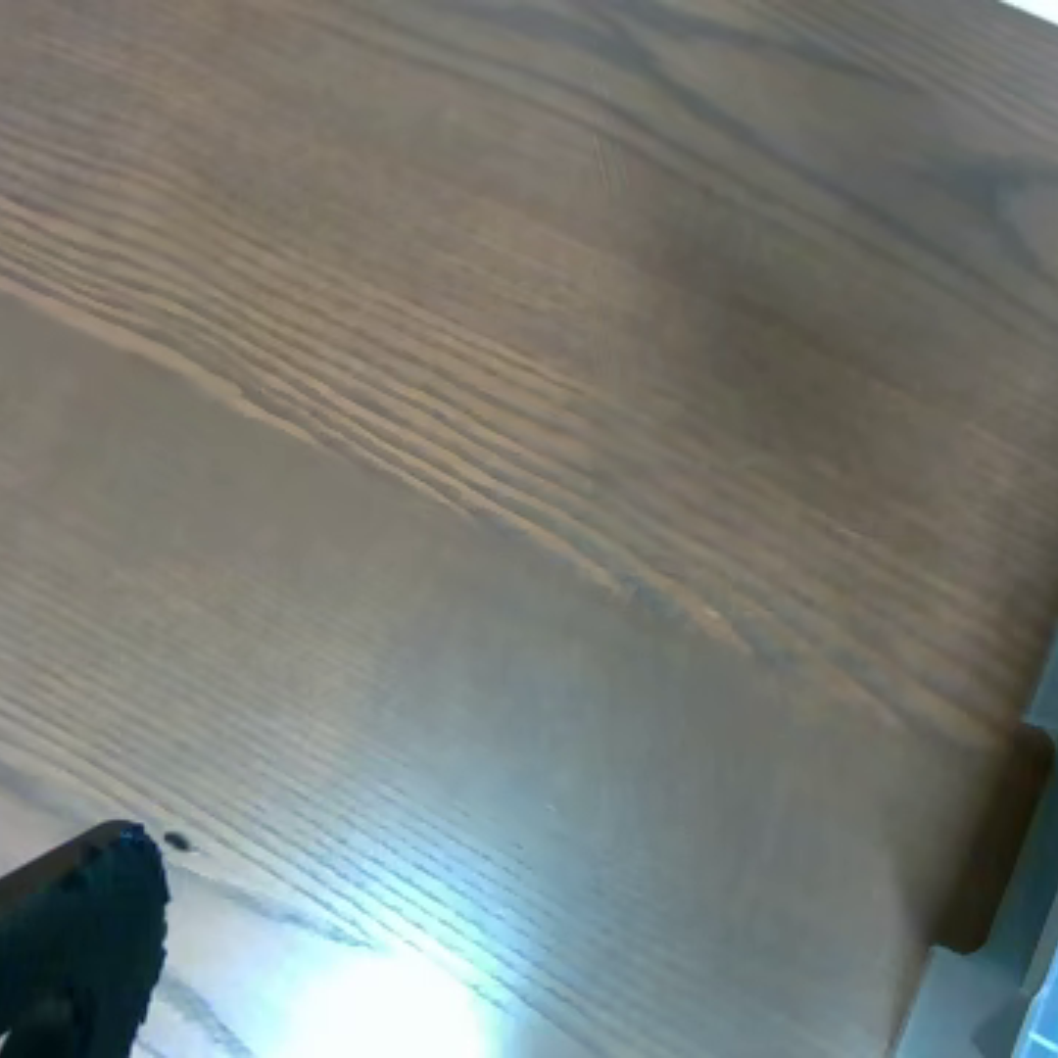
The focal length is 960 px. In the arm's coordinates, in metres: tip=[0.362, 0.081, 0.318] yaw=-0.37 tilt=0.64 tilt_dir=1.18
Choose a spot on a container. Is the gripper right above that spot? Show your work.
Container: at (1024, 1015)
Going straight down, the gripper lands at: (579, 747)
Offset right in the picture ≈ 0.133 m
Offset up in the picture ≈ -0.073 m
Picture right, in the arm's axes = (cos(yaw), sin(yaw)) = (cos(-0.37), sin(-0.37)) = (0.932, -0.362)
Picture up, in the arm's axes = (-sin(yaw), cos(yaw)) = (0.362, 0.932)
Move = offset right × picture right + offset up × picture up = 0.133 × (0.932, -0.362) + (-0.073) × (0.362, 0.932) = (0.098, -0.116) m
New position = tip + move = (0.362, 0.081) + (0.098, -0.116) = (0.460, -0.035) m
Length of the move = √(0.098² + (-0.116)²) = 0.152 m
Lined up (within 0.02 m)? 0.152 ≥ 0.02, so no
